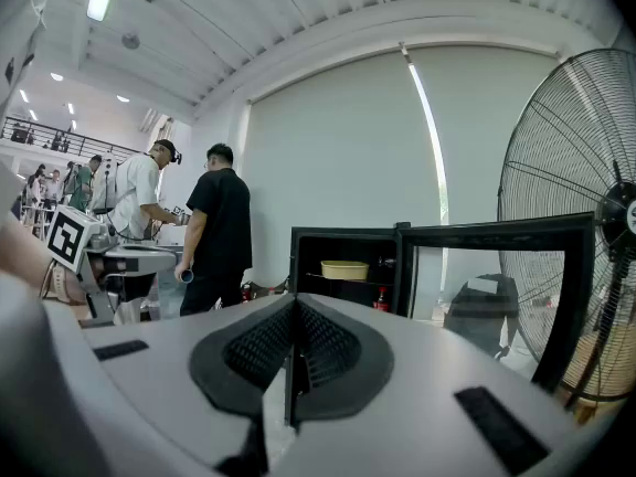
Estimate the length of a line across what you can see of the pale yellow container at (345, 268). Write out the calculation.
Real size ≈ 16.3 cm
Edges: (321, 271), (368, 271)
Apparent size = 368 - 321 = 47 px
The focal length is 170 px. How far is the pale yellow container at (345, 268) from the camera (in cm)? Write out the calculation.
Distance = focal length × real size / apparent size = 170 × 16.3 / 47 = 59.0 cm
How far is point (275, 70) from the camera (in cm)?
141.0
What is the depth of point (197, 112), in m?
2.153
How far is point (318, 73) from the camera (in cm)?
132.5
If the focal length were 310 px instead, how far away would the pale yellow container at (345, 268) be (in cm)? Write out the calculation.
Distance = focal length × real size / apparent size = 310 × 16.3 / 47 = 107.5 cm
